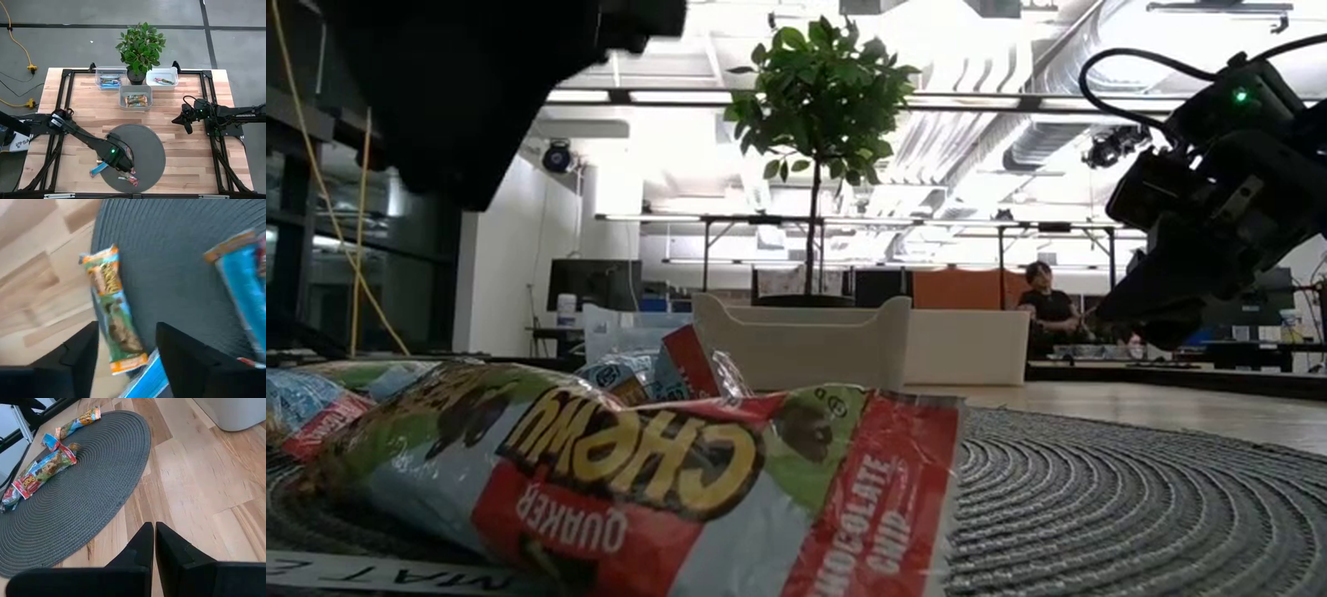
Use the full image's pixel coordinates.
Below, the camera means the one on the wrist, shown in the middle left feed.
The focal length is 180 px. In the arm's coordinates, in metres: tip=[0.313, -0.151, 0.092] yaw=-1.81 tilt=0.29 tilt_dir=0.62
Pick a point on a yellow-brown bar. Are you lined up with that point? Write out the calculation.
Yellow-brown bar: pixel (112, 312)
Going straight down, the gripper lands at: (142, 302)
Gap right in the image ~ -0.032 m
Gap up in the image ~ -0.008 m
Image right, in the arm's axes = (cos(yaw), sin(yaw)) = (cos(-1.81), sin(-1.81)) = (-0.237, -0.972)
Image up, in the arm's axes = (-sin(yaw), cos(yaw)) = (0.972, -0.237)
Move = gap right * image right + gap up * image up = -0.032 * (-0.237, -0.972) + (-0.008) * (0.972, -0.237) = (0.000, 0.033) m
Goal = tip + move = (0.313, -0.151) + (0.000, 0.033) = (0.313, -0.118) m
Distance to move = sqrt(0.000**2 + 0.033**2) = 0.033 m
Lined up (within 0.02 m)? 0.033 >= 0.02, so no
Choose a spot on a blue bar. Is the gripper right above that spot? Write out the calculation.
Blue bar: pixel (250, 293)
Going straight down, the gripper lands at: (142, 302)
Gap right in the image ~ 0.093 m
Gap up in the image ~ 0.016 m
Image right, in the arm's axes = (cos(yaw), sin(yaw)) = (cos(-1.81), sin(-1.81)) = (-0.237, -0.972)
Image up, in the arm's axes = (-sin(yaw), cos(yaw)) = (0.972, -0.237)
Move = gap right * image right + gap up * image up = 0.093 * (-0.237, -0.972) + 0.016 * (0.972, -0.237) = (-0.006, -0.094) m
Goal = tip + move = (0.313, -0.151) + (-0.006, -0.094) = (0.307, -0.245) m
Distance to move = sqrt((-0.006)**2 + (-0.094)**2) = 0.094 m
Lined up (within 0.02 m)? 0.094 >= 0.02, so no
